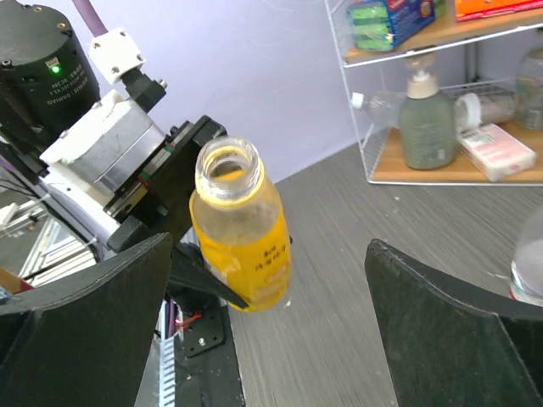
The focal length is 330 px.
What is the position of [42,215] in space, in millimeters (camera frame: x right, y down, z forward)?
(-803, 44, 1148)

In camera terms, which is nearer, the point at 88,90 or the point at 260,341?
the point at 88,90

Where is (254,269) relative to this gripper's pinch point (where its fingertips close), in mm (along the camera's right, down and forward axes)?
(-8, 21, 49)

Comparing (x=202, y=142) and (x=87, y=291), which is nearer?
(x=87, y=291)

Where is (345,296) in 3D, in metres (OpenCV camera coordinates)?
(0.108, 0.138, 0.492)

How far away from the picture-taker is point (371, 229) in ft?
1.852

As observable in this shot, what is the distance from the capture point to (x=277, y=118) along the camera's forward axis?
0.761 m

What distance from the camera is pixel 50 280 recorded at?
833mm

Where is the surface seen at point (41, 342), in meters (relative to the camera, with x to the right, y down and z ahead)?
(-0.047, 0.028, 0.067)

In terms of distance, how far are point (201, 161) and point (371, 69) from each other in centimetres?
70.4

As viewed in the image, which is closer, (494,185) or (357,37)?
(357,37)

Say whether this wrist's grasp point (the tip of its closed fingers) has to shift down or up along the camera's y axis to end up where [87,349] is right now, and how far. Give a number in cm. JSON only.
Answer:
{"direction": "down", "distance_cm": 1.9}

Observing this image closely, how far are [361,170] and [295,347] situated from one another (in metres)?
0.382

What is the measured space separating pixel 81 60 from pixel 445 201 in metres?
0.537

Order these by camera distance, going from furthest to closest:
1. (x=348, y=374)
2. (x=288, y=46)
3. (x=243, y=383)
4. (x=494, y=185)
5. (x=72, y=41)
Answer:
(x=288, y=46) → (x=494, y=185) → (x=243, y=383) → (x=348, y=374) → (x=72, y=41)

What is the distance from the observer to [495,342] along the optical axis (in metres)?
0.061

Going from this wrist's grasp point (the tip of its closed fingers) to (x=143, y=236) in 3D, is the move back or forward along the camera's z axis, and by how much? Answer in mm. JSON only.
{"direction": "forward", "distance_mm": 47}

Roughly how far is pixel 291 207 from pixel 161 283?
21.89 inches

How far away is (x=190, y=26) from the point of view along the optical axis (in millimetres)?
621

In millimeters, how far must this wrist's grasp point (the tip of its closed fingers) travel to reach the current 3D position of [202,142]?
95

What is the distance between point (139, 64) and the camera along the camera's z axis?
16.4 cm

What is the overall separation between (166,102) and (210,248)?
1.911 feet

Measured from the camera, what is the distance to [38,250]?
98.2cm

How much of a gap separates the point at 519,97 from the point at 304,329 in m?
0.526

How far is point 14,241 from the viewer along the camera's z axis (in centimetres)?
110.9

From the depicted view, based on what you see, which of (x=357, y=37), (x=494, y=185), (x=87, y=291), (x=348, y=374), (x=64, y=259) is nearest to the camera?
(x=87, y=291)

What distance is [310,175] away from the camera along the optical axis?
74.1 centimetres
